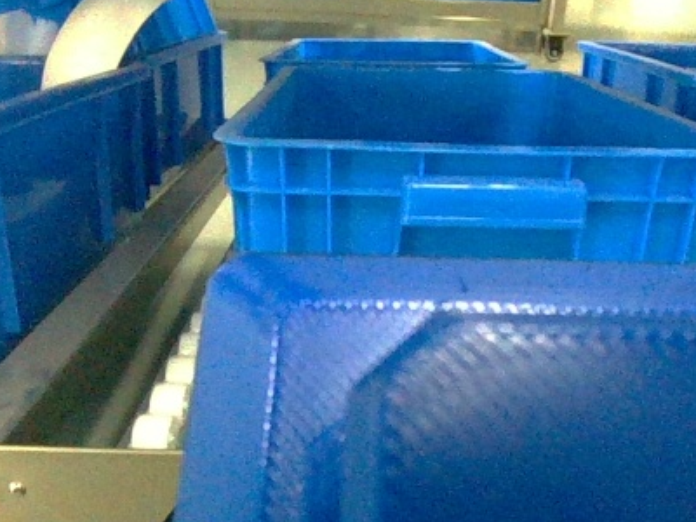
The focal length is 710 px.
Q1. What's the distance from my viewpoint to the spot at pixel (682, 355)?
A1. about 81 millimeters

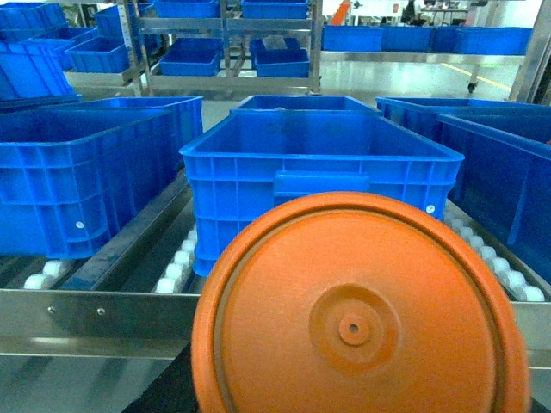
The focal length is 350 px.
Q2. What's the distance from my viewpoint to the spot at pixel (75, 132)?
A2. about 836 millimeters

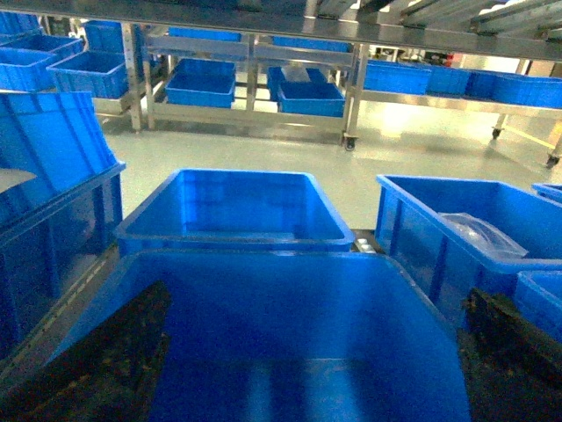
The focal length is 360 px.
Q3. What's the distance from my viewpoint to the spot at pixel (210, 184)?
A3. about 859 millimeters

